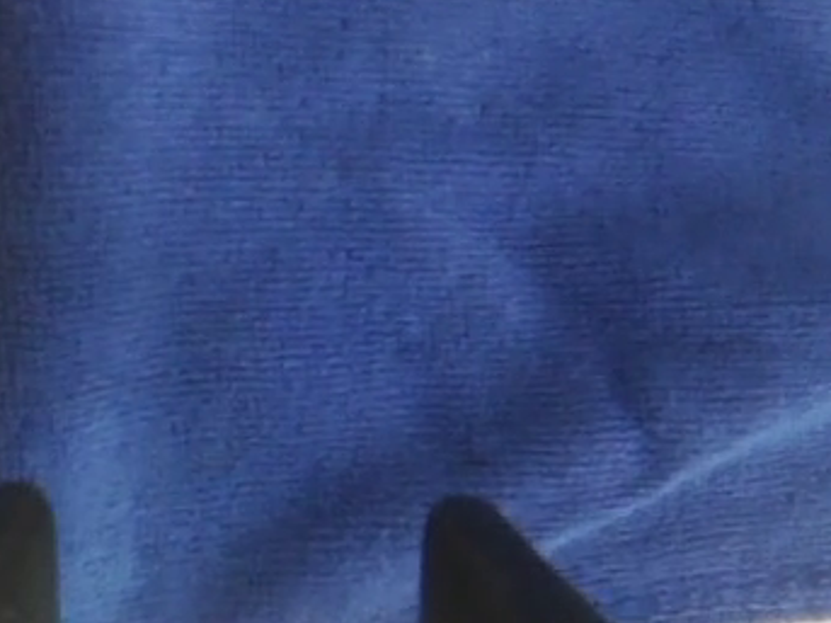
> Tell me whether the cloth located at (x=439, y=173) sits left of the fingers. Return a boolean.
false
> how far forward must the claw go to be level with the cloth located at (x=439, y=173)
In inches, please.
roughly 1.6 inches
